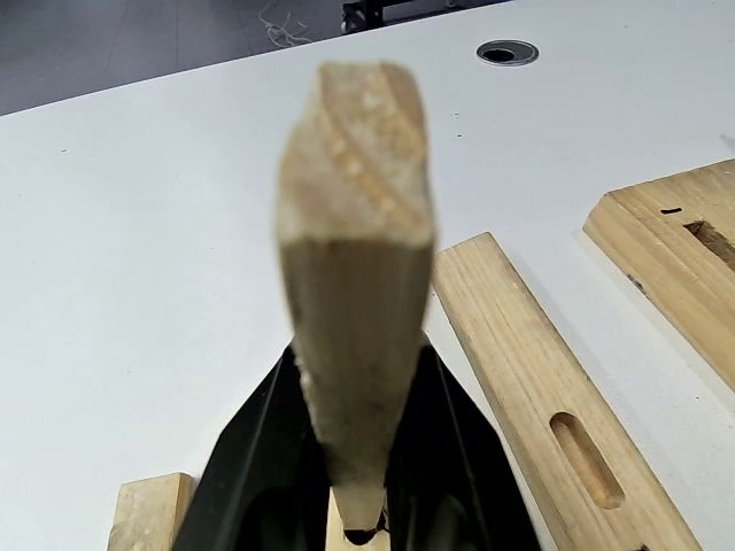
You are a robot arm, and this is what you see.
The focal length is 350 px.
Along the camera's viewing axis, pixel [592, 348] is 6.6 inches out.
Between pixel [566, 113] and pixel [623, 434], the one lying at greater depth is pixel [566, 113].
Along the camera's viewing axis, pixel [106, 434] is 6.2 inches out.
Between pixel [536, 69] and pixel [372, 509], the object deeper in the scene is pixel [536, 69].
